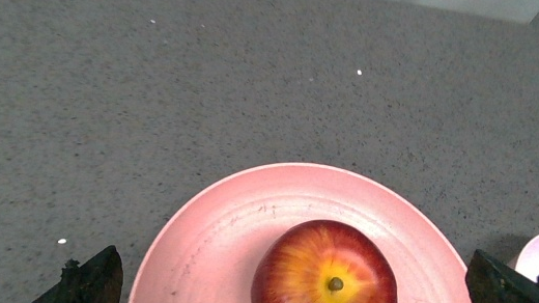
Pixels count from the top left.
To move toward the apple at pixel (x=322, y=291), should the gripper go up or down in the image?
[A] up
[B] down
[B]
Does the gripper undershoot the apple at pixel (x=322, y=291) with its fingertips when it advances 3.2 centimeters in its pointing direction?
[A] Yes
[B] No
[A]
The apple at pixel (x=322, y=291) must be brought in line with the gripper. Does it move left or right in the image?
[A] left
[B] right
[A]
